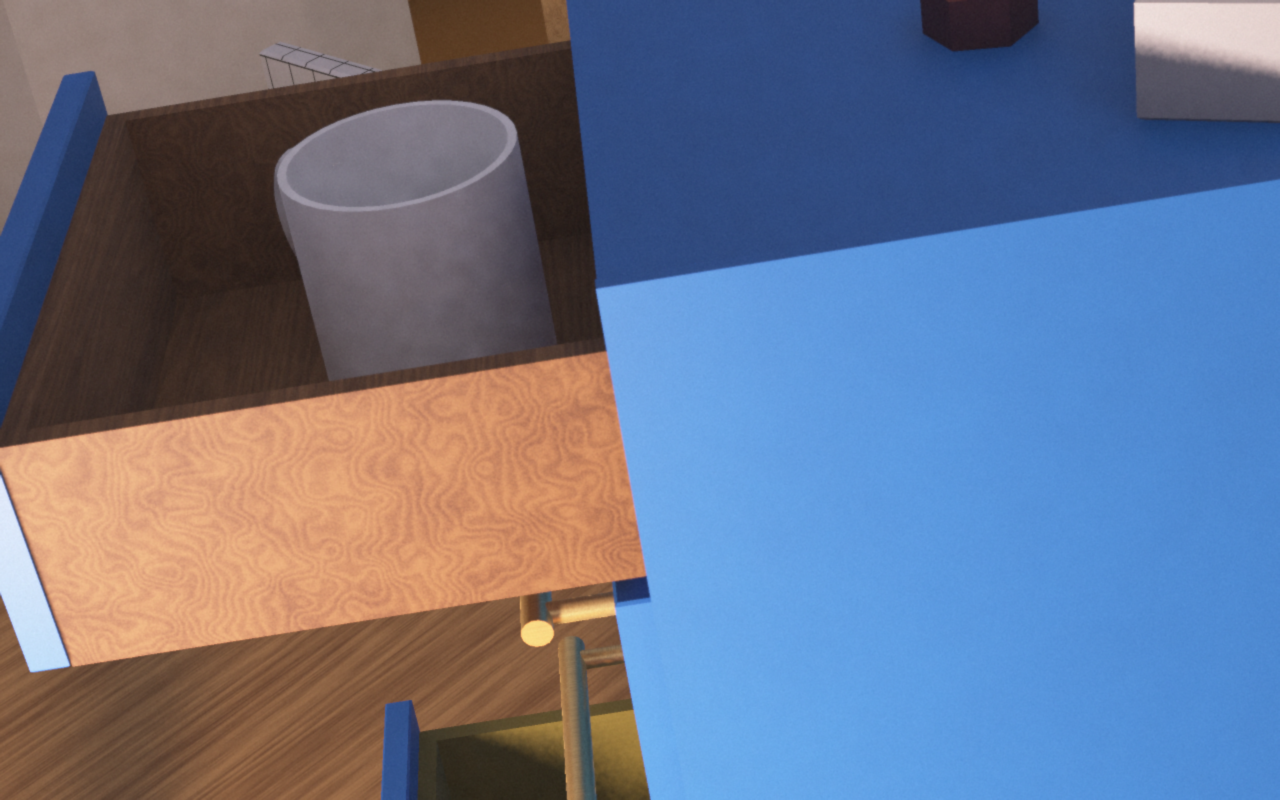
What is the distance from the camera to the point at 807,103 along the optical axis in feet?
2.19

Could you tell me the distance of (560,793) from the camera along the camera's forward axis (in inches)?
38.85

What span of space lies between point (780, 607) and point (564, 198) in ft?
0.78

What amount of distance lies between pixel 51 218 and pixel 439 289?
0.429 ft

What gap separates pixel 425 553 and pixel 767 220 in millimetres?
142

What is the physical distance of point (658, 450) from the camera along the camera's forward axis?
616mm

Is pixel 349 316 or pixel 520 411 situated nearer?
pixel 520 411

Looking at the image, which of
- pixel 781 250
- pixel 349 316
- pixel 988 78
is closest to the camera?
pixel 781 250

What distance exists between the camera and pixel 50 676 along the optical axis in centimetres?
136.5

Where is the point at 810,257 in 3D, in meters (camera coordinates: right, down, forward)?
(0.046, -0.039, 0.587)

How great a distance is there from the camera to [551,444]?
625mm

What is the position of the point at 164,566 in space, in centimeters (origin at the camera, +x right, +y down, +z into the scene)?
(-14.0, 4.9, 63.8)

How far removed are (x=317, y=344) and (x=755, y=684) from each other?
0.751ft

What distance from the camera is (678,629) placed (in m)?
0.65

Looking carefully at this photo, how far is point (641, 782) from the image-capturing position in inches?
38.85

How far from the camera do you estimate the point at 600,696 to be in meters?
1.27

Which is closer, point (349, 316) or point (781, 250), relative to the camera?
point (781, 250)

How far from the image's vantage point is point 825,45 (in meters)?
0.70

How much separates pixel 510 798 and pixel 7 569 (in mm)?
398

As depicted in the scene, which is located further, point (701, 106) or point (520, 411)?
point (701, 106)

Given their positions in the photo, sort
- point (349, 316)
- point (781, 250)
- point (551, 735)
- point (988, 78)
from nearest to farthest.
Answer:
point (781, 250), point (988, 78), point (349, 316), point (551, 735)

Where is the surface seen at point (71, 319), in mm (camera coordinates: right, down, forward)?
(-180, -25, 685)

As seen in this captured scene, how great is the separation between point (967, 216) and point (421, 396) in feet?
0.53
